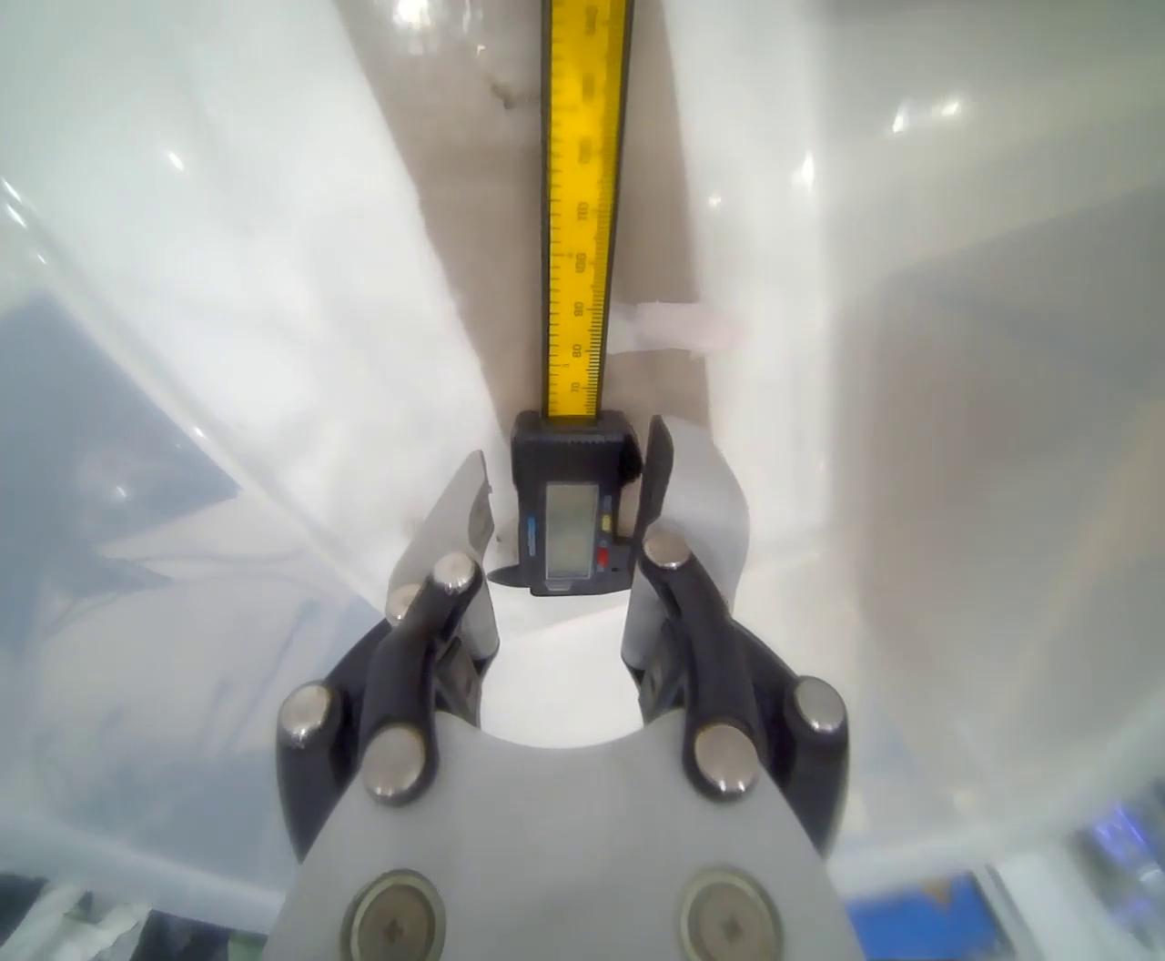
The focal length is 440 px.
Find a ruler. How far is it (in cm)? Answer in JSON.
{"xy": [584, 35], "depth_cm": 7.1}
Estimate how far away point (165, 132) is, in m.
0.082
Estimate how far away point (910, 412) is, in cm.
13.2
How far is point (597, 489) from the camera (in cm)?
11.3
